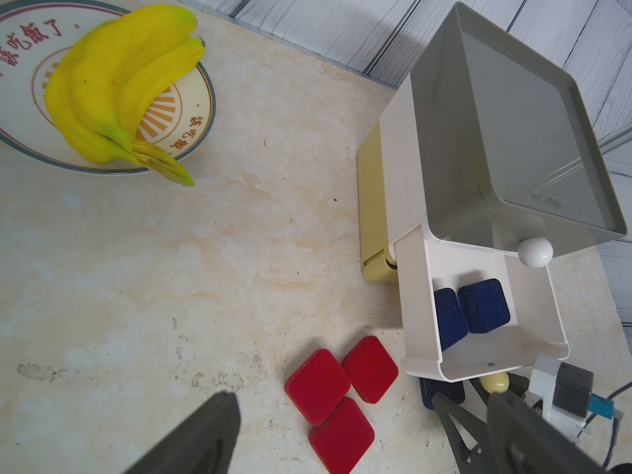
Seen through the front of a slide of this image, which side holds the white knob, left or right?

right

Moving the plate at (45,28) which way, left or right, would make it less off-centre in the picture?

right

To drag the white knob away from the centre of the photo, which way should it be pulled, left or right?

right

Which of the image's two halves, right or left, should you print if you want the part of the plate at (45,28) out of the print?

right

